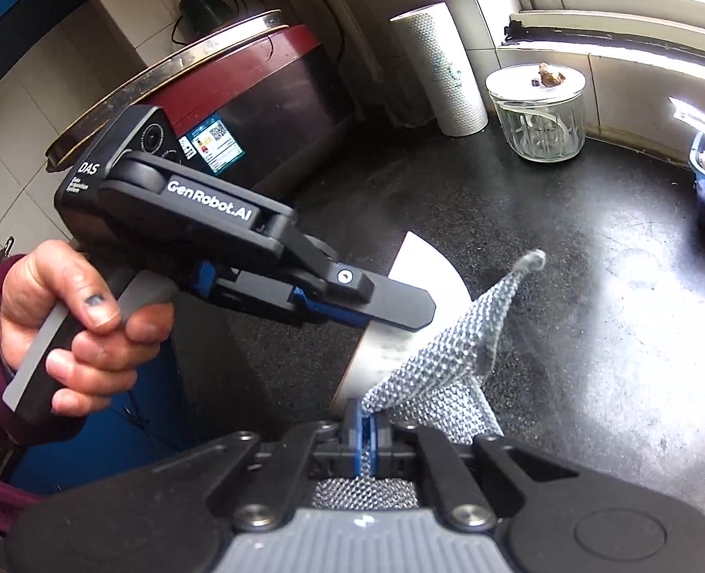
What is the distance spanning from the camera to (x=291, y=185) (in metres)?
0.48

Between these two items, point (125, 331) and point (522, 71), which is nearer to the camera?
point (125, 331)

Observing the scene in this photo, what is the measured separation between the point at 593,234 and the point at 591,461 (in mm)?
178

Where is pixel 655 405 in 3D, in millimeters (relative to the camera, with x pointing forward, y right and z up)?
(145, 171, -63)

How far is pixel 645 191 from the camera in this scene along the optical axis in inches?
9.49

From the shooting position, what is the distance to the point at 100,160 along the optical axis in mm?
141

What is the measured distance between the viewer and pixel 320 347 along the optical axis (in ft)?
0.98

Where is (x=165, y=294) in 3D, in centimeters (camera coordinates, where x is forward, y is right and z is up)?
(15.5, -8.8, -0.2)

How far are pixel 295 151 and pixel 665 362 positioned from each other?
1.488 ft

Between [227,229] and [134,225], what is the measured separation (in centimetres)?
5.3

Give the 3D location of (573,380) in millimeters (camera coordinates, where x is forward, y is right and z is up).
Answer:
(183, 131, -53)

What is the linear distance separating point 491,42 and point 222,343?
1.546 ft

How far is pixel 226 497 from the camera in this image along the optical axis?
2.46 inches

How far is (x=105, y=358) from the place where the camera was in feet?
0.44

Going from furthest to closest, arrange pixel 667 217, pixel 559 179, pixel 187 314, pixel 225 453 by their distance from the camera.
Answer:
pixel 187 314, pixel 559 179, pixel 667 217, pixel 225 453

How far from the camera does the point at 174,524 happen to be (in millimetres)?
45

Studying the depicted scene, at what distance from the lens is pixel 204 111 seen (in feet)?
1.19

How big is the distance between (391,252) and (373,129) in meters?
0.32

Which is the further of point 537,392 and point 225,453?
point 537,392

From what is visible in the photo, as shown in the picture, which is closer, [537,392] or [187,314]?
[537,392]

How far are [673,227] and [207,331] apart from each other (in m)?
0.47

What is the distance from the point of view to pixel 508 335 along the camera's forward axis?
0.23 meters

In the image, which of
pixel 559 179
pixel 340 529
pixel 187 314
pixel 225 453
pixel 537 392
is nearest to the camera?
pixel 340 529
